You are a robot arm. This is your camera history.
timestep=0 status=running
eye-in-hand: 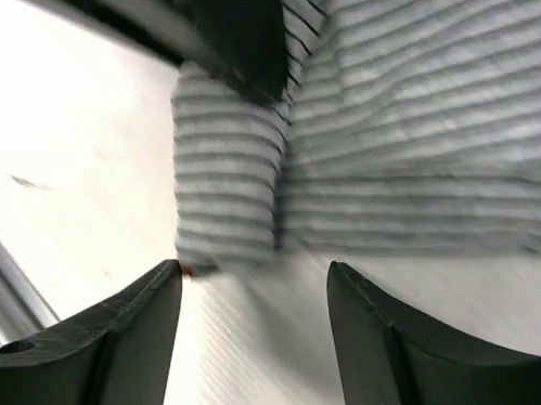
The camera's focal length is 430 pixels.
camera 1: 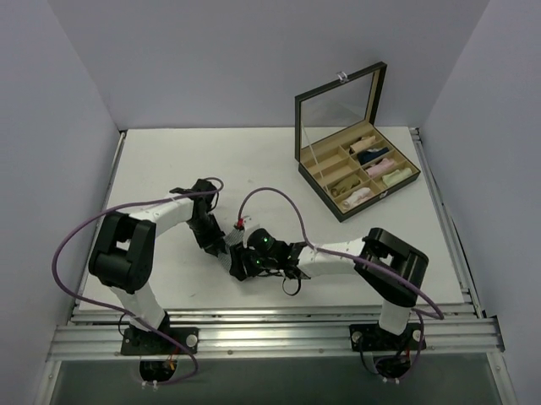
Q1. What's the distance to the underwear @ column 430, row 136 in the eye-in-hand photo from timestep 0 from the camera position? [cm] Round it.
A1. 14

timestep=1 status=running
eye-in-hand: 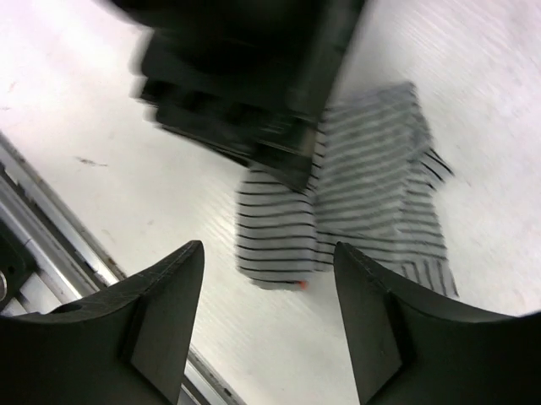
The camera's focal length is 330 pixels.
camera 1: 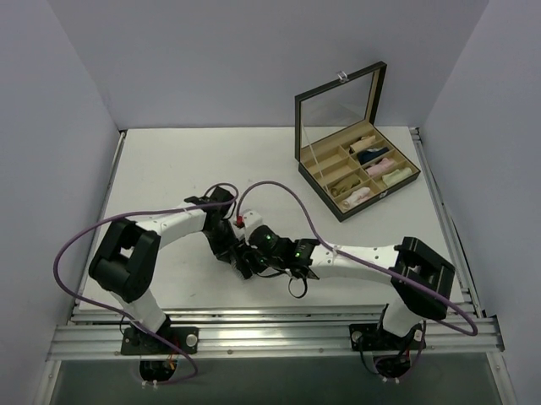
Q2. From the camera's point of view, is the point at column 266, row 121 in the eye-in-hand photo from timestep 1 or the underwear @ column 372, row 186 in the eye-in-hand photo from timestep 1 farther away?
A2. underwear @ column 372, row 186 in the eye-in-hand photo from timestep 1

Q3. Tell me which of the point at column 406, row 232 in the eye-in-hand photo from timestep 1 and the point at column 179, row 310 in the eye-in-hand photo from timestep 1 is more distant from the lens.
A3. point at column 406, row 232 in the eye-in-hand photo from timestep 1

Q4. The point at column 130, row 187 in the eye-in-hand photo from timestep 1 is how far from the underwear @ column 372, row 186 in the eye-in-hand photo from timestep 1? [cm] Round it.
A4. 17

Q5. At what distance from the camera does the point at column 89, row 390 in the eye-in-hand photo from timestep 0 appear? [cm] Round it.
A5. 7

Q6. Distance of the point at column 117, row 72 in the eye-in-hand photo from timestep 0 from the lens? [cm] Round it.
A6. 19

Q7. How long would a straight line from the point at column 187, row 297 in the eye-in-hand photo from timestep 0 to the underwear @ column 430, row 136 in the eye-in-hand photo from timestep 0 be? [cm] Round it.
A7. 12

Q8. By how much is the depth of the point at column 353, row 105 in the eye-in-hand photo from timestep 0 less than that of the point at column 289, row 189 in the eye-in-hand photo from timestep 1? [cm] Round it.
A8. 4

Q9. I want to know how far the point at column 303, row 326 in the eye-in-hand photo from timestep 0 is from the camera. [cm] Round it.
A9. 17

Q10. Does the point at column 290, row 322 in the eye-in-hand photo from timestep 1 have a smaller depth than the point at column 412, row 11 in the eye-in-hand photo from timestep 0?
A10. No.

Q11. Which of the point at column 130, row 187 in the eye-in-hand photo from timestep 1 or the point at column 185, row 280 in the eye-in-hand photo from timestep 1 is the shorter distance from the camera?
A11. point at column 185, row 280 in the eye-in-hand photo from timestep 1

